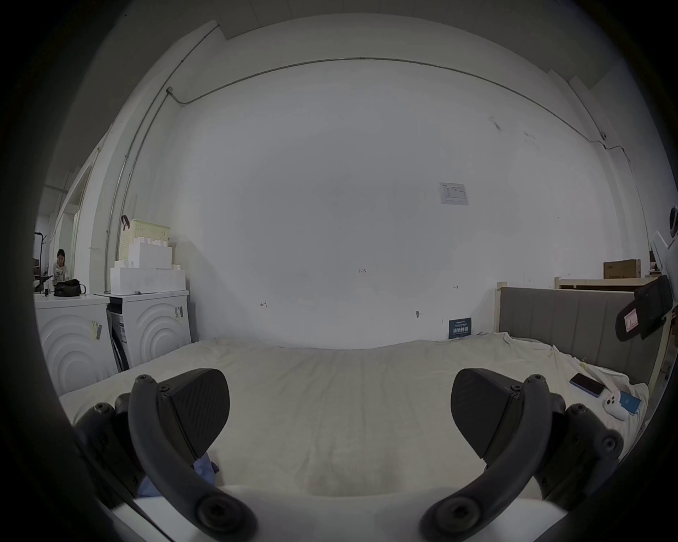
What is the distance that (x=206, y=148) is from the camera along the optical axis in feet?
4.389

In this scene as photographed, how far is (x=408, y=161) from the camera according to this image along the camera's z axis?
3.951 feet

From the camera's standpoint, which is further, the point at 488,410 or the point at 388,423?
the point at 388,423

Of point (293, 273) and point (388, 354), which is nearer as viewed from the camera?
point (388, 354)

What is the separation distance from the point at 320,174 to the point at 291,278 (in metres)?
0.724

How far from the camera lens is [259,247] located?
1256 millimetres

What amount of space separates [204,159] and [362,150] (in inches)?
54.09

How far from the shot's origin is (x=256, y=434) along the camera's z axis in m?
0.381

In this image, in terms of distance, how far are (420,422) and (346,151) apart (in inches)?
59.57

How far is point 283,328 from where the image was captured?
1221 millimetres

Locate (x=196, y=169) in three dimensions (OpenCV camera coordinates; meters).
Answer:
(-1.276, -0.917, 1.334)

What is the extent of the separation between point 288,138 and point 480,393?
66.03 inches

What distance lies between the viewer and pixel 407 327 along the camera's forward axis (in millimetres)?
1164

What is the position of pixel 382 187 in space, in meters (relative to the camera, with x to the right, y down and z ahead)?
(0.277, -0.548, 1.211)

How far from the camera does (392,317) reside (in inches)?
46.24

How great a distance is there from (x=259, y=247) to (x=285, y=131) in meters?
0.939

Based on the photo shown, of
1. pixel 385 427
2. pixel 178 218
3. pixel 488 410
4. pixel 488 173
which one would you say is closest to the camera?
pixel 488 410

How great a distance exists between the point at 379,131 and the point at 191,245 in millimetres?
1687

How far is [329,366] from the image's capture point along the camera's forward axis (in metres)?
0.868

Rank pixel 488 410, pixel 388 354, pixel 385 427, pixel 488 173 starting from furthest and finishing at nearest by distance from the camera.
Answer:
pixel 488 173 > pixel 388 354 > pixel 385 427 > pixel 488 410

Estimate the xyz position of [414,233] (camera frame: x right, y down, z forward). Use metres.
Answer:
(0.469, -0.238, 1.186)

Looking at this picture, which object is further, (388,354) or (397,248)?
(397,248)

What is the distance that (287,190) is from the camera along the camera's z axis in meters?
1.256
